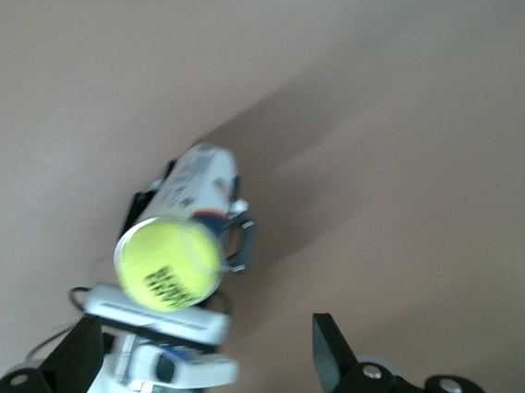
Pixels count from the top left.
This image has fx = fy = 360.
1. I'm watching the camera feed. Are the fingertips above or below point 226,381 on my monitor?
Above.
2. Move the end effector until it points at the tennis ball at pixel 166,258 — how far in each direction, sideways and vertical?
Left: 3.3 cm; up: 0.2 cm.
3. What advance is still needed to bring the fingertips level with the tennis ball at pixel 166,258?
8.7 cm.
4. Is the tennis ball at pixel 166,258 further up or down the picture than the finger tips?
Up.
